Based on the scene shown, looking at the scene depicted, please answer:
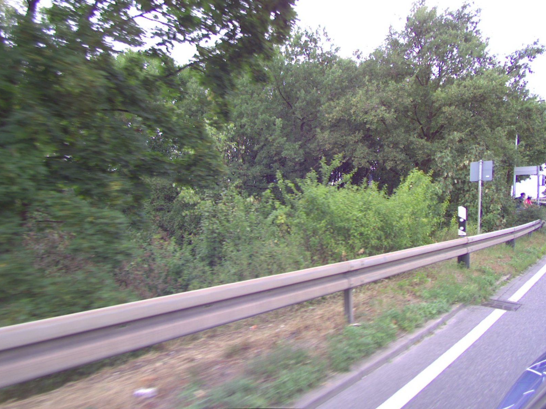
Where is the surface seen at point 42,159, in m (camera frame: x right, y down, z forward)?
(-3.48, -0.66, 5.04)

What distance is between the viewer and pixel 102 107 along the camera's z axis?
532 centimetres

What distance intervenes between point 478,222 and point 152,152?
8.77 metres

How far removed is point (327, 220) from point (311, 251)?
35.2 inches

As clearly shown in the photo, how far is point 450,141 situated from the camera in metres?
13.2

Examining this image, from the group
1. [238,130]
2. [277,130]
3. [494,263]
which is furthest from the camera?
[238,130]

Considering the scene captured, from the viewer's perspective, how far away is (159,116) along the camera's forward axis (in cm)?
578

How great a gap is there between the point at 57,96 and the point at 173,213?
20.0m

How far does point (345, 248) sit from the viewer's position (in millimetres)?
7446

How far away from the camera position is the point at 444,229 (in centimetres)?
1045

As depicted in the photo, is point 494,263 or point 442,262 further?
point 442,262

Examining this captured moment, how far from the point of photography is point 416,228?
30.8 feet

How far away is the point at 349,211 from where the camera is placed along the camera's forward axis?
25.7 ft

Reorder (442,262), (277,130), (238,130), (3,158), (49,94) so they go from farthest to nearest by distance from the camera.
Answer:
1. (238,130)
2. (277,130)
3. (442,262)
4. (49,94)
5. (3,158)

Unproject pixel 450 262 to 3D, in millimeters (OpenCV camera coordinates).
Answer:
(4193, 1332, 8133)

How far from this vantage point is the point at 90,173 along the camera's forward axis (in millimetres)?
4827

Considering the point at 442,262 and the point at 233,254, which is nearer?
the point at 442,262

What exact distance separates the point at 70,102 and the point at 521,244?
37.7 feet

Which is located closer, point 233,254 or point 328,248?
point 328,248

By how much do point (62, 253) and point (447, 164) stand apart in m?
16.8

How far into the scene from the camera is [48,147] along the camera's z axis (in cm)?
430

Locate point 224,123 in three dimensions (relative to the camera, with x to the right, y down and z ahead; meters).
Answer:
(-1.01, -1.60, 6.93)

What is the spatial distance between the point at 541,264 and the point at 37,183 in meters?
10.3
